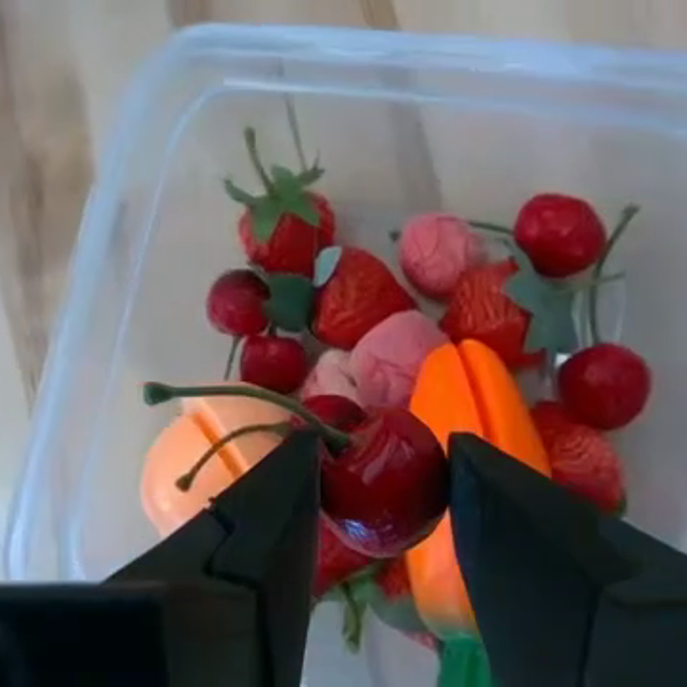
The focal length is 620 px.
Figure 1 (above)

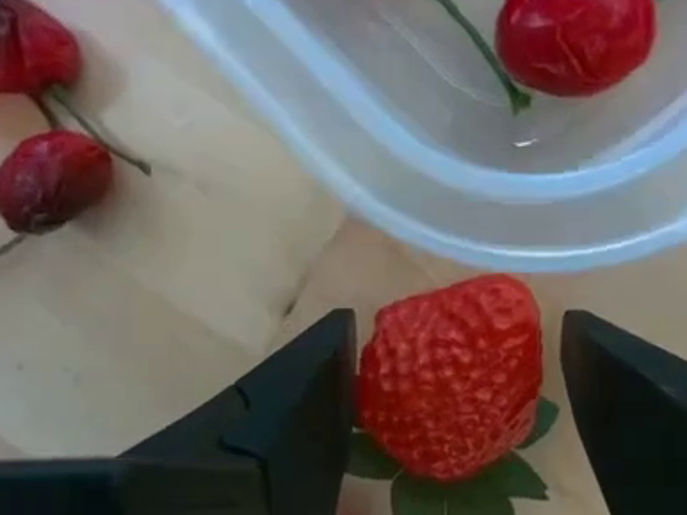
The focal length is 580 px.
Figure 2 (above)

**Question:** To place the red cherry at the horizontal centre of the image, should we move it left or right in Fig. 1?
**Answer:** left

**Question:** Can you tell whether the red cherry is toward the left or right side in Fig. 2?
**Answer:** right

